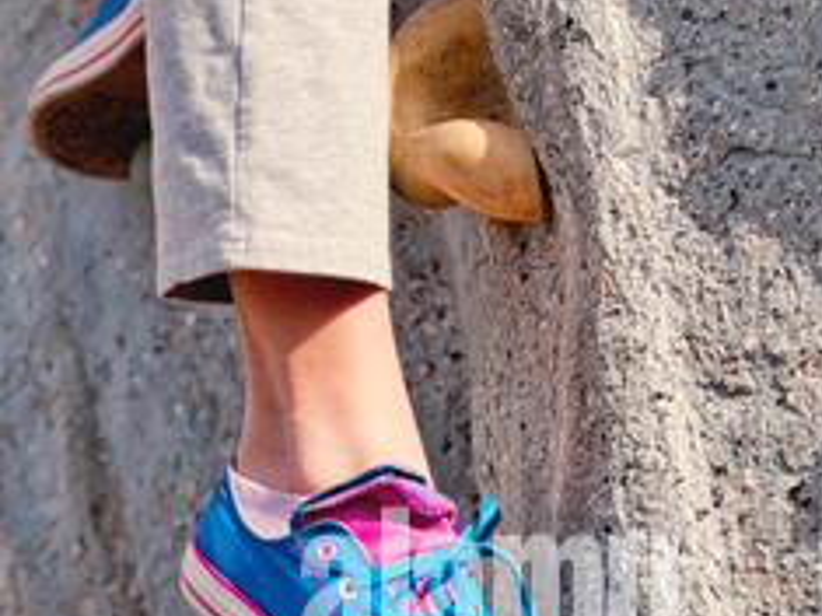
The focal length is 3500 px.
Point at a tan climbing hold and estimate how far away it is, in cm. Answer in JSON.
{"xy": [456, 117], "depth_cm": 181.0}
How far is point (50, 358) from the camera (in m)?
2.08
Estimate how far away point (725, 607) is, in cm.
168.9
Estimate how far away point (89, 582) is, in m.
2.07
